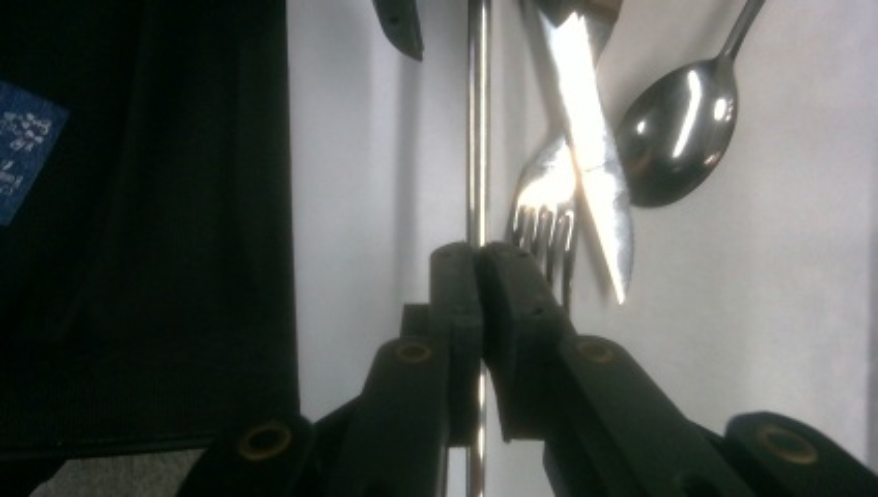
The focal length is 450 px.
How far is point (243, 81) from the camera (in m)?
0.196
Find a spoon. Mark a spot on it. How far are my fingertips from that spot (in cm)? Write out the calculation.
Where the fingertips would meet: pixel (474, 275), depth ~ 11.2 cm
Spoon: pixel (676, 129), depth ~ 14.8 cm
Forward = object depth - fingertip depth = 14.8 - 11.2 = 3.6 cm
Right of the fingertips ~ 7.0 cm
Down from the fingertips ~ -4.6 cm
Total distance = sqrt(forward**2 + right**2 + down**2) = sqrt(3.6**2 + 7.0**2 + (-4.6)**2) = 9.1 cm
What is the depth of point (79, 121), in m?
0.172
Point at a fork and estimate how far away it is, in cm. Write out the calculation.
Location: (543, 224)
Opposite edges: (510, 224), (576, 224)
Apparent size = 576 - 510 = 66 px
True size ~ 2.3 cm
Distance from the camera = focal length * true size / apparent size = 450 * 2.3 / 66 = 15.7 cm
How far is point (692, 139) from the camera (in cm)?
14.9
